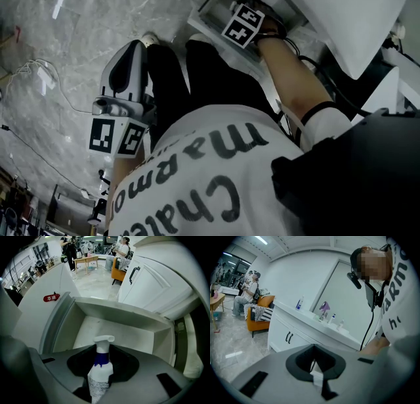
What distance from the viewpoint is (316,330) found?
14.63 inches

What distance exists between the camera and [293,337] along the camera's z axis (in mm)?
430

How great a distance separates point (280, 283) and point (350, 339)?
183.8 cm

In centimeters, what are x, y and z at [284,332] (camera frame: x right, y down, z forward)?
(-30.7, 12.8, 45.1)

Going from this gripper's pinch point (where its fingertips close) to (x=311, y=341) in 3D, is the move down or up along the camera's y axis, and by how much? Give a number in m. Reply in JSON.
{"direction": "down", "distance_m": 0.125}

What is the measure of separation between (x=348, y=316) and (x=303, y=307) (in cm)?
88.6

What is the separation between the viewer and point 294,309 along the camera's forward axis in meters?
0.379

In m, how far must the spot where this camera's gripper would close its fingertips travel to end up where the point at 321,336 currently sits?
0.270

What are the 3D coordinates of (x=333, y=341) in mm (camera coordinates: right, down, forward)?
(145, 159, 347)

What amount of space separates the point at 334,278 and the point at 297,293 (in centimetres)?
89.6

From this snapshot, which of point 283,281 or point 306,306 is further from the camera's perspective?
point 283,281

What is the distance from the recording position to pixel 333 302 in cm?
92.3

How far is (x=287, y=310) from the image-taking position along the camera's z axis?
0.386m

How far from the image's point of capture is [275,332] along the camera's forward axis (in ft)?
1.592

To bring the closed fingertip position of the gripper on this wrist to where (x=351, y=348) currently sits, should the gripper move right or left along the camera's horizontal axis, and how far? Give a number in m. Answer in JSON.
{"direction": "right", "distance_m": 0.291}

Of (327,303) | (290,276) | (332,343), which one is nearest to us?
(332,343)

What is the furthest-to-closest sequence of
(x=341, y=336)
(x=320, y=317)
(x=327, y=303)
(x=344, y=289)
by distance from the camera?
(x=344, y=289), (x=320, y=317), (x=327, y=303), (x=341, y=336)

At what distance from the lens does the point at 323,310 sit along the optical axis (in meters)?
0.643

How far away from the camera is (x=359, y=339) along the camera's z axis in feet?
2.730

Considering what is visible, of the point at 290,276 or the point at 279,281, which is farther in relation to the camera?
the point at 279,281

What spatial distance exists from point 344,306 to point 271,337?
4.351ft

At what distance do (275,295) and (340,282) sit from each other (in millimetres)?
1685

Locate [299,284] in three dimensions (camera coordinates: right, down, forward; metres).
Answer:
(-0.329, -0.779, 0.895)

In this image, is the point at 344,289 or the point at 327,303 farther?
the point at 344,289

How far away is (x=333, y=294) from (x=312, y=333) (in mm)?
915

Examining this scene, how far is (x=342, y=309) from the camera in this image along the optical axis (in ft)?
2.912

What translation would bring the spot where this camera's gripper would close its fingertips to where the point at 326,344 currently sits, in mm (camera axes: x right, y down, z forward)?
(86, 136, 255)
